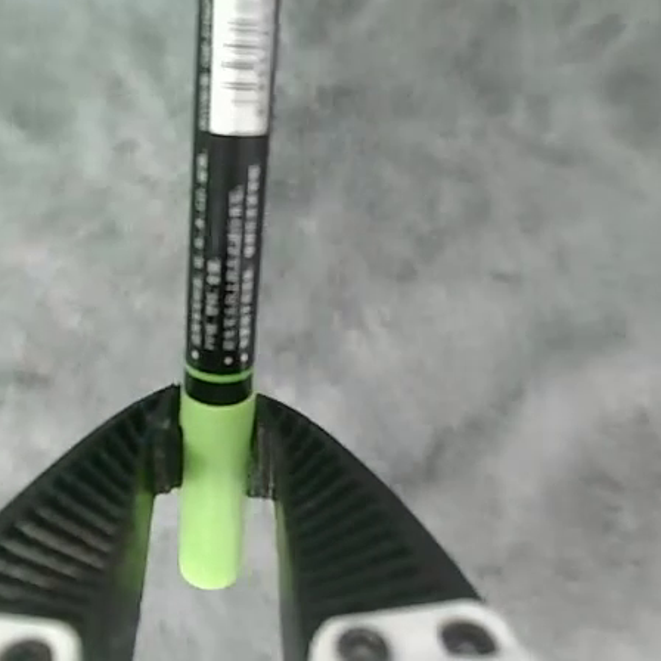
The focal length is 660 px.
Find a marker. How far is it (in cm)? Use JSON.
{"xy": [227, 220], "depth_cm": 10.0}
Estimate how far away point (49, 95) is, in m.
0.121
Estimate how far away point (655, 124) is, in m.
0.120
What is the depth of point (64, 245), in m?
0.136
